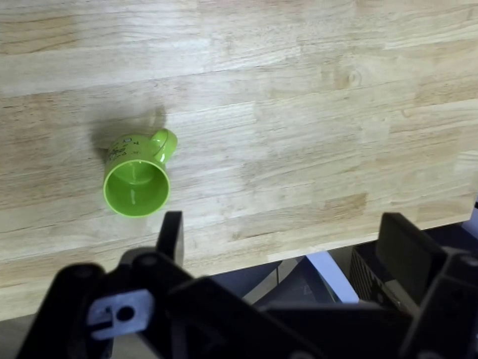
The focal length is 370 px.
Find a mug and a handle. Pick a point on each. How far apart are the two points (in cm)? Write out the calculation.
Mug: pixel (136, 188), depth ≈ 54.5 cm
Handle: pixel (165, 138), depth ≈ 50.5 cm
Gap across the image ≈ 8.5 cm
Depth gap = 54.5 - 50.5 = 4.0 cm
Distance = sqrt(gap across the image^2 + depth gap^2) = sqrt(8.5^2 + 4.0^2) = 9.4 cm
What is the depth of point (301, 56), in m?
0.536
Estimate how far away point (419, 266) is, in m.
0.129
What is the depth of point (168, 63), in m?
0.500
